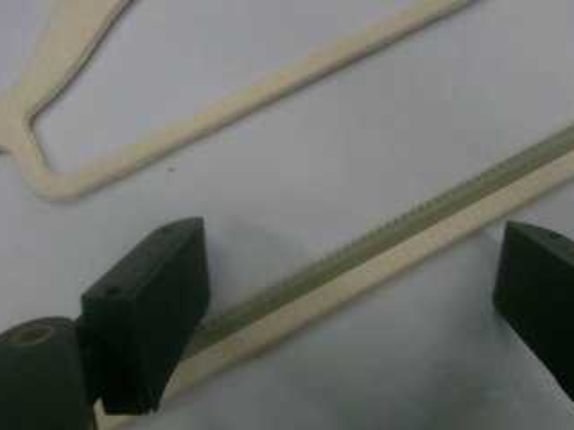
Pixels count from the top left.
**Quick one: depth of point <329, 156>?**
4.3 inches

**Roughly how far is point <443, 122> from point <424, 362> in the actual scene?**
2.6 inches

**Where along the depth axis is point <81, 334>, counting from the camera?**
2.5 inches

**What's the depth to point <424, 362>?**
3.9 inches

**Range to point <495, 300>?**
3.9 inches

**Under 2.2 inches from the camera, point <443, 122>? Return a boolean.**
false

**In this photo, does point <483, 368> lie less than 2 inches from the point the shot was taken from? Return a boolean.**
false

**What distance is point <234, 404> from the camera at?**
4.0 inches

